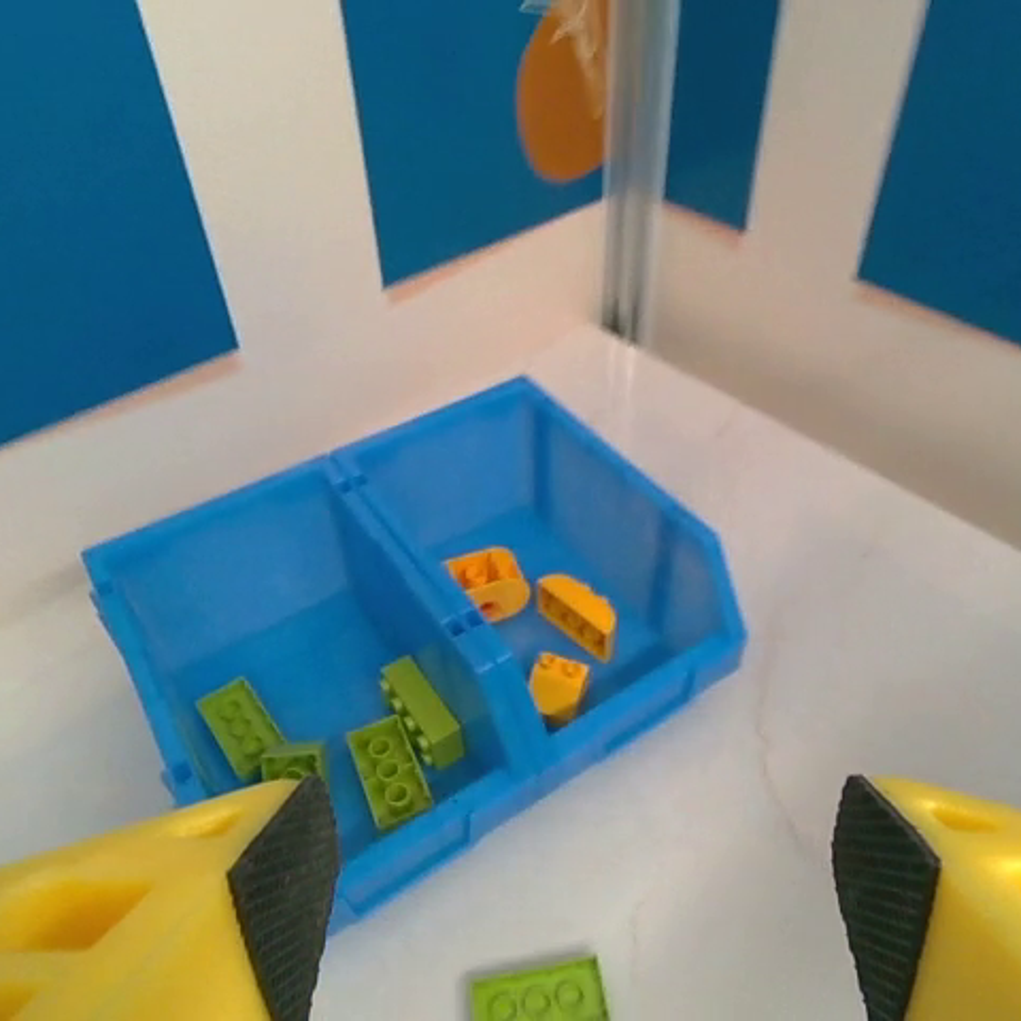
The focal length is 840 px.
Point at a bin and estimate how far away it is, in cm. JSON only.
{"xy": [707, 598], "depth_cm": 50.2}
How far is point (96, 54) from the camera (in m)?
0.449
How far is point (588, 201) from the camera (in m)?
0.783
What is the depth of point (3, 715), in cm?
51.9
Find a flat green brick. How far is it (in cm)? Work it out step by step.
Pixel: (541, 992)
Edges: (466, 986), (603, 986)
Size in the image = 603 - 466 = 137 px
True size ~ 6.6 cm
Depth = focal length * true size / size in the image = 840 * 6.6 / 137 = 40.5 cm
